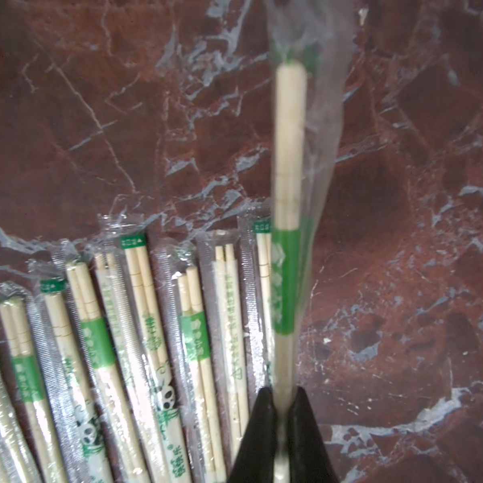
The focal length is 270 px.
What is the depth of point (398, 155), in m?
0.140
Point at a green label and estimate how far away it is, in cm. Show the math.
Pixel: (192, 323)
Endpoints: (191, 314), (199, 360)
Apparent span = √((199 - 191)² + (360 - 314)²) = 47 px
True span ≈ 2.6 cm
Depth = focal length · true span / apparent span = 270 · 2.6 / 47 = 14.9 cm
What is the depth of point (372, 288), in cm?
15.3
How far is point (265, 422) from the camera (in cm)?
7.5
